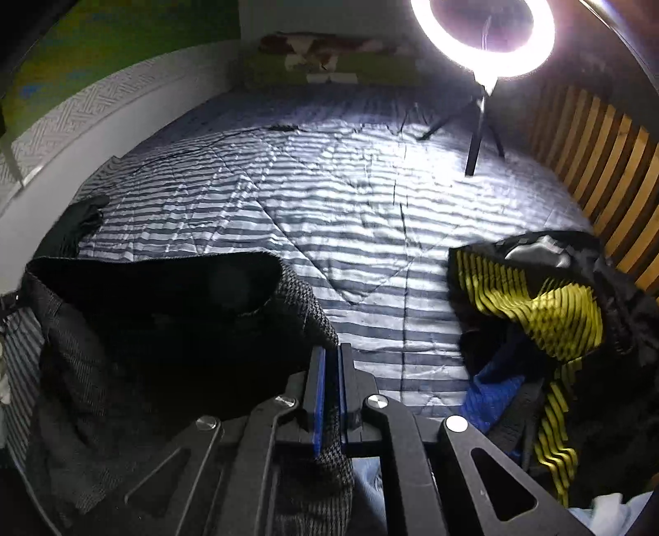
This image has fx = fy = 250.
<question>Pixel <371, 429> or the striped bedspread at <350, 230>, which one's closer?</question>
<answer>Pixel <371, 429> sits closer.</answer>
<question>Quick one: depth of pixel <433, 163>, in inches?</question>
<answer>It's roughly 14.2 inches from the lens.</answer>
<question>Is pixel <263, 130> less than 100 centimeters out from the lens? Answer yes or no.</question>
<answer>yes</answer>
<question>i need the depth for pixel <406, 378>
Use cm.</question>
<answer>Close to 17.8 centimeters.</answer>
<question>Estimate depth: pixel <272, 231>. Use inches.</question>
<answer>11.1 inches.</answer>
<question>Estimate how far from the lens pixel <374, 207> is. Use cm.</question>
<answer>29.4 centimeters or so.</answer>
